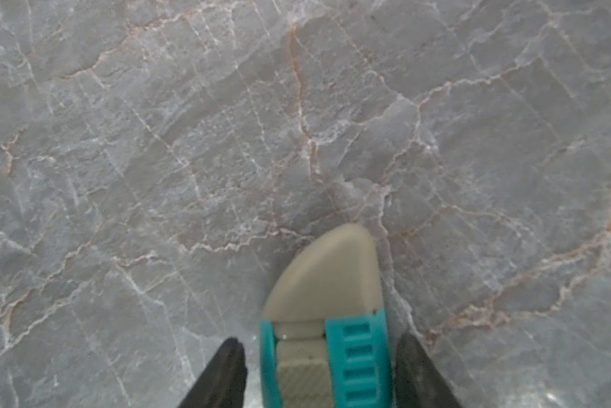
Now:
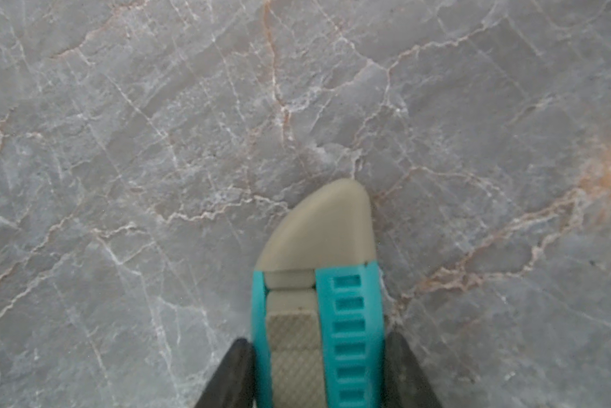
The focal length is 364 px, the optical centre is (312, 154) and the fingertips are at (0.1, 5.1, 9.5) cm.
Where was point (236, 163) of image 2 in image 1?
[262, 195]
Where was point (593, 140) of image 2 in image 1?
out of view
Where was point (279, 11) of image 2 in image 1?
[305, 40]
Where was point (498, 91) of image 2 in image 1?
[530, 131]
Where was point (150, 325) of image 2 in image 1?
[174, 354]
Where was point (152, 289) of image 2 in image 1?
[175, 318]
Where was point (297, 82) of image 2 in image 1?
[324, 115]
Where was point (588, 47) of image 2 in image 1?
out of view
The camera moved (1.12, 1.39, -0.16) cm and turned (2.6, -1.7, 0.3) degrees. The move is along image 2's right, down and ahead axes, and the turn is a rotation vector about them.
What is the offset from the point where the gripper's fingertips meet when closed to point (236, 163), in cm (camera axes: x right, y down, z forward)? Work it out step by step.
Match in image 1: (262, 195)
Lens distortion: small
Corrected for the turn = (262, 195) rotated by (-2.6, 1.7, -0.3) degrees = (273, 212)
Disparity in y = 212 - 163 = 49 px
Pixels from centre = 212 - 154 = 58 px
Depth = (focal length × move down - pixels from centre × move ahead) / disparity = (364 × 1.39 - 58 × (-0.16)) / 49 = (505.96 - (-9.28)) / 49 = 515.24 / 49 = 10.5 cm
Right of the camera = (x - centre x) × depth / focal length = (236 - 312) × 10.5 / 364 = -2.2 cm
Down from the camera = (y - centre y) × depth / focal length = (163 - 154) × 10.5 / 364 = 0.3 cm
Offset = (right, down, depth) - fingertips = (-2.2, 0.3, 10.5) - (0.1, 5.1, 9.5) = (-2.3, -4.8, 1.0) cm
Between the fingers? no
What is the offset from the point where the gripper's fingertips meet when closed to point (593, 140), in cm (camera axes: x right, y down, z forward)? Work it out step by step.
Match in image 1: out of view, so can't triangulate
Depth ≈ 8.9 cm
Right of the camera = (x - centre x) × depth / focal length = (593 - 312) × 8.9 / 364 = 6.9 cm
Down from the camera = (y - centre y) × depth / focal length = (140 - 154) × 8.9 / 364 = -0.3 cm
Offset = (right, down, depth) - fingertips = (6.9, -0.3, 8.9) - (0.1, 5.1, 9.5) = (6.8, -5.4, -0.6) cm
Between the fingers? no
